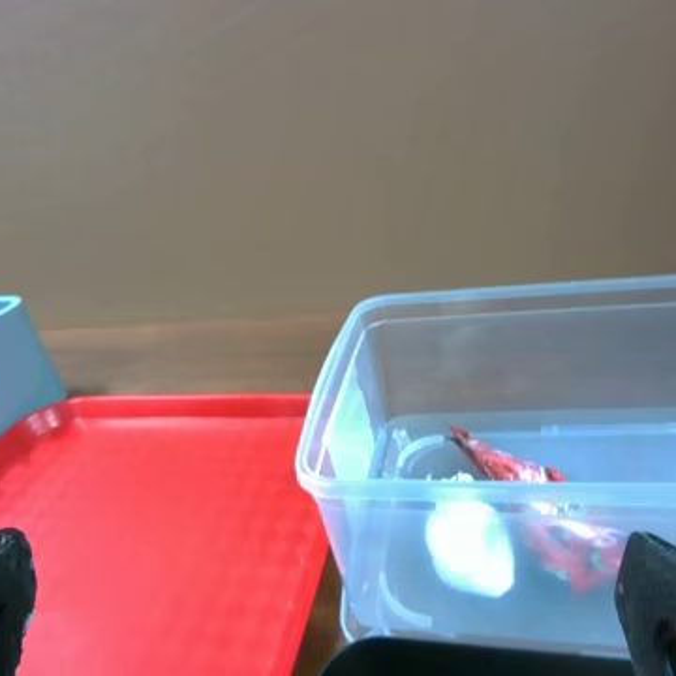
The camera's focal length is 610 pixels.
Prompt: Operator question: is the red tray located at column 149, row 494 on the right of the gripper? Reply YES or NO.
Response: NO

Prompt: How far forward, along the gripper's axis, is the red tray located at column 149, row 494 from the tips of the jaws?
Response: Approximately 257 millimetres

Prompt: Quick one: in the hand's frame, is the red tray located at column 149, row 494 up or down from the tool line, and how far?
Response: 198 millimetres down

